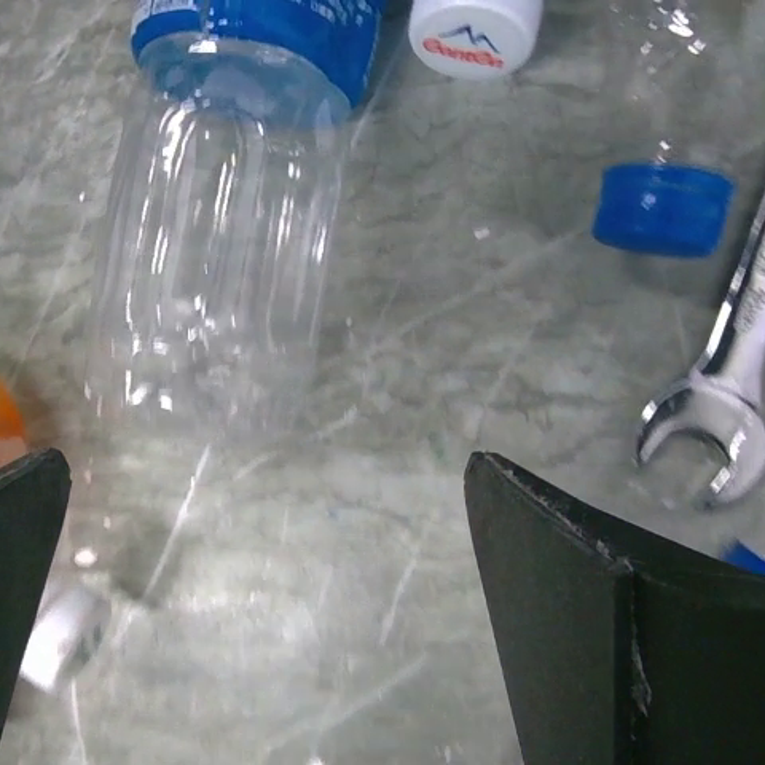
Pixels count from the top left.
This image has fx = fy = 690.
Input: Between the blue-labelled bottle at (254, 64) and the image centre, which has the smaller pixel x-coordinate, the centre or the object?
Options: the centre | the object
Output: the object
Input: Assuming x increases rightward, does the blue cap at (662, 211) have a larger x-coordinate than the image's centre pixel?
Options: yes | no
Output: yes
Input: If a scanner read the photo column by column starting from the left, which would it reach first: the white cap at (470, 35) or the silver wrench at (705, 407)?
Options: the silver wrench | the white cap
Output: the white cap
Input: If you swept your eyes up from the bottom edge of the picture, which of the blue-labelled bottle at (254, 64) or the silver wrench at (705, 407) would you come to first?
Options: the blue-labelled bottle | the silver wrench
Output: the silver wrench
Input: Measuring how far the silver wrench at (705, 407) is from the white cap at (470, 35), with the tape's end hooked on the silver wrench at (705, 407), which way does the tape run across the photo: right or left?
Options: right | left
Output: left
